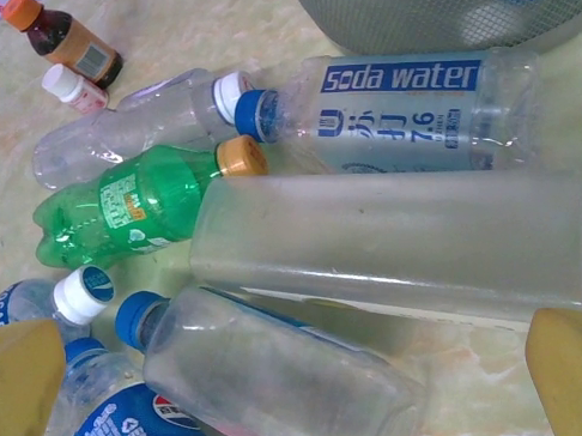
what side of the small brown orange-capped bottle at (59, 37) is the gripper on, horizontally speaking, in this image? Right
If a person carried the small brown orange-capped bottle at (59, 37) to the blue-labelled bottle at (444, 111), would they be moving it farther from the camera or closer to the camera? Closer
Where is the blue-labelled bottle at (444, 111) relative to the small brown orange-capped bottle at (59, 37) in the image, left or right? Right
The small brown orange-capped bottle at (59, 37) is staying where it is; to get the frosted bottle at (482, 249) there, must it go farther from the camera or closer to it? Farther
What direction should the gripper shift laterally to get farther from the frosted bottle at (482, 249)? Left
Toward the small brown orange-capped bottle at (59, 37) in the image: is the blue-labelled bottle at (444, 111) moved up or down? Up
